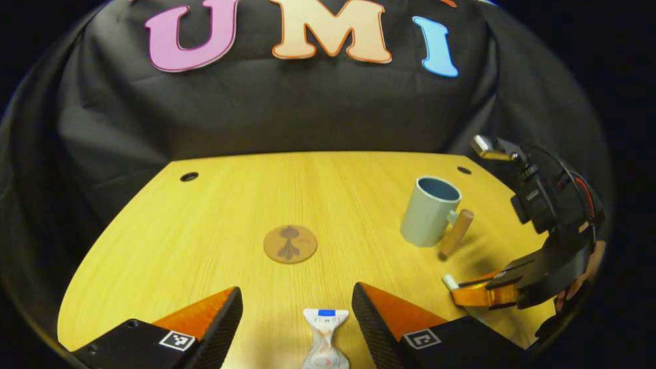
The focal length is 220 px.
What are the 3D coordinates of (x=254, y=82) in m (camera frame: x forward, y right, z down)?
(0.484, -0.186, -0.317)

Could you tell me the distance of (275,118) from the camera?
22.29 inches

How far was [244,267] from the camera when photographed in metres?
0.26

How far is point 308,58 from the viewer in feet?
1.56

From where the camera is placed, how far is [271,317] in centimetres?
19.6

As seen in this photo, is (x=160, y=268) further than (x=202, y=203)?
No

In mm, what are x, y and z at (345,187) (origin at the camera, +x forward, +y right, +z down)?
(490, 40, 7)

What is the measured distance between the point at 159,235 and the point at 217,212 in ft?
0.42

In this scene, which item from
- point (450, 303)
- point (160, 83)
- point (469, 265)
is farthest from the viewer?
point (160, 83)

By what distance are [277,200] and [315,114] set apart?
1.065ft

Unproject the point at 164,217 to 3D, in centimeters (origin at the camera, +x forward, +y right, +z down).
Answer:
(32.8, -32.9, 7.0)

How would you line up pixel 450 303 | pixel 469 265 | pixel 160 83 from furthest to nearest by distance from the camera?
pixel 160 83
pixel 469 265
pixel 450 303

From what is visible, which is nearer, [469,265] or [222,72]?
[469,265]

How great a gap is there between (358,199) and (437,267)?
9.07 inches

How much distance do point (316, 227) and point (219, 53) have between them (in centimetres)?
54.4

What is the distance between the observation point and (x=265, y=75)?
0.48 meters

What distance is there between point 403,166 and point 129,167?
0.91 meters

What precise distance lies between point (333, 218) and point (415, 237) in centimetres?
15.1

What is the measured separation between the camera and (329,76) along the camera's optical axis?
1.721ft

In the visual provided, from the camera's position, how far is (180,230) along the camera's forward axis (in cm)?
30.5

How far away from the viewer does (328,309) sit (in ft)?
0.71

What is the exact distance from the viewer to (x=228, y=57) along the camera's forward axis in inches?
16.40
